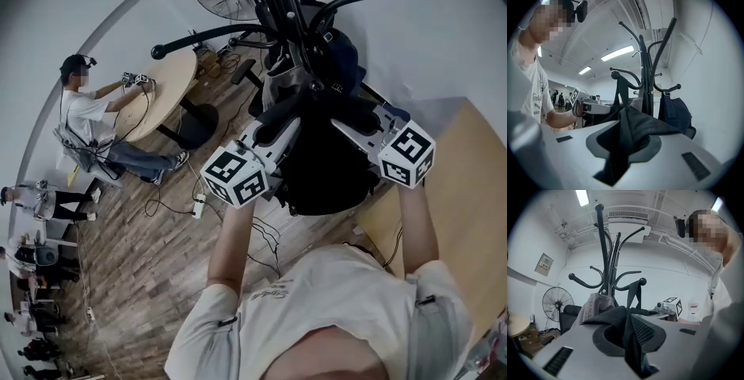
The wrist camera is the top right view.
The depth of the point at (674, 82) is 1.7 m.
Between the hook at (615, 75) and the point at (607, 76), the object deeper in the scene is the point at (607, 76).
Comparing the point at (652, 89) and the point at (658, 68), the smaller distance from the camera belongs to the point at (652, 89).
From the camera's viewpoint, the closer of the point at (623, 51) and the point at (661, 87) is the point at (623, 51).
The vector from the hook at (615, 75) to the point at (607, 76) has a length of 3.7 m.
The camera is separated from the point at (595, 70) by 3.2 m.
The direct distance between the point at (595, 70) and the point at (661, 87) works out to 3.8 m.
